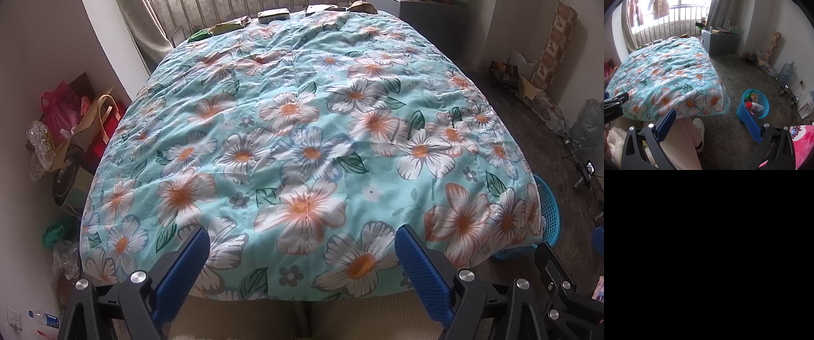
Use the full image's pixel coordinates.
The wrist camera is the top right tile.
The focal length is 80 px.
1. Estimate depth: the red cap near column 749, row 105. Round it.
48 centimetres
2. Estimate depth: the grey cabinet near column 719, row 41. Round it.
116 centimetres
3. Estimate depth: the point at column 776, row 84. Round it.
101 centimetres
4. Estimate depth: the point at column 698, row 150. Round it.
42 centimetres
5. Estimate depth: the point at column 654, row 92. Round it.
18 centimetres
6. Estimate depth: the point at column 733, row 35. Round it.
115 centimetres
